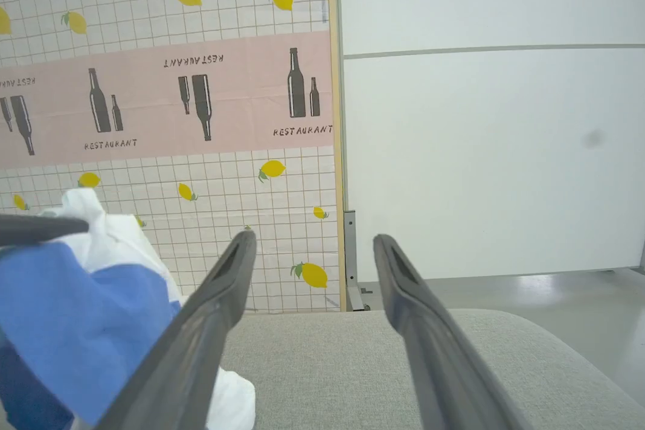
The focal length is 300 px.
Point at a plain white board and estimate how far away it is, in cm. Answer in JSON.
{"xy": [507, 141], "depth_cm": 100.4}
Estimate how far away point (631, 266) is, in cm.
107.5
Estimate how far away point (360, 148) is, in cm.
103.9
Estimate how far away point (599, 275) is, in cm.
115.1
